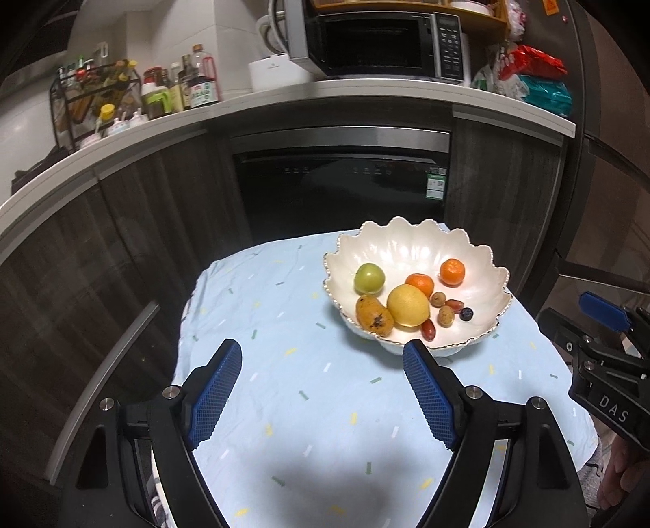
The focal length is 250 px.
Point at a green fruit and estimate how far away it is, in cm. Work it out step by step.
Location: (369, 279)
Edges: (355, 277), (385, 279)
Apparent size = sqrt((385 - 355)^2 + (279 - 277)^2) = 30 px
Real size: about 4.6 cm
Distance from the camera = focal length * real size / apparent size = 250 * 4.6 / 30 = 38.3 cm
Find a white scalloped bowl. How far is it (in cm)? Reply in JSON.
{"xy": [402, 248], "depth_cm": 44.0}
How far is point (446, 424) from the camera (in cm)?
6.6
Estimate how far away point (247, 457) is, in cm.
21.2
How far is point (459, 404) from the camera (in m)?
0.067
